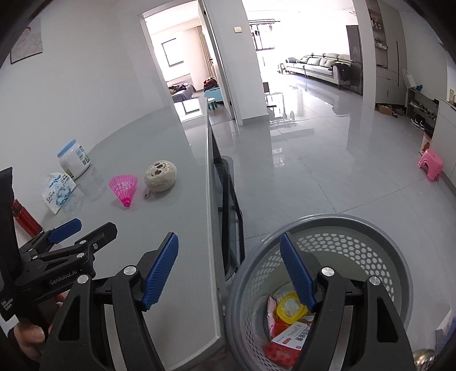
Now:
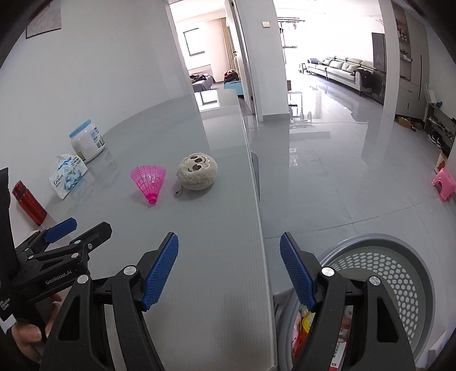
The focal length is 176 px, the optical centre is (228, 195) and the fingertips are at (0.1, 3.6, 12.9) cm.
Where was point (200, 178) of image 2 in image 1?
[160, 180]
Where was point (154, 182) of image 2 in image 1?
[128, 189]
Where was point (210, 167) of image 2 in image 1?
[169, 170]
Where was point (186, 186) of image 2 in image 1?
[152, 189]
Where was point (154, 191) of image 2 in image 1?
[128, 196]
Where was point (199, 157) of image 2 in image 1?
[161, 163]
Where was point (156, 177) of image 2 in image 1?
[129, 184]
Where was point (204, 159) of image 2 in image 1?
[165, 164]
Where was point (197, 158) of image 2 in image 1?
[159, 164]
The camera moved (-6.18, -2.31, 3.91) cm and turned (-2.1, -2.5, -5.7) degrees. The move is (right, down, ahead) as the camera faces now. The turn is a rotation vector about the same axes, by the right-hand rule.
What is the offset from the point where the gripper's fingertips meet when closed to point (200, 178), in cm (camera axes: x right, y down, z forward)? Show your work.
Match in image 1: (160, 180)
Lens distortion: too large to triangulate
Estimated depth ≈ 26.5 cm
Right of the camera ≈ -4.3 cm
Down from the camera ≈ -2.7 cm
Offset = (right, down, depth) - fingertips = (-4.3, -2.7, 26.5) - (0.1, 3.6, 12.9) = (-4.4, -6.3, 13.6) cm
Would the fingertips close on that exact spot? no
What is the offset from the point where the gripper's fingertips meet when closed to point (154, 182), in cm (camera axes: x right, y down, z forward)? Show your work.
Match in image 1: (128, 189)
Lens distortion: too large to triangulate
Estimated depth ≈ 29.6 cm
Right of the camera ≈ -13.3 cm
Down from the camera ≈ -2.3 cm
Offset = (right, down, depth) - fingertips = (-13.3, -2.3, 29.6) - (0.1, 3.6, 12.9) = (-13.4, -5.9, 16.7) cm
Would the fingertips close on that exact spot? no
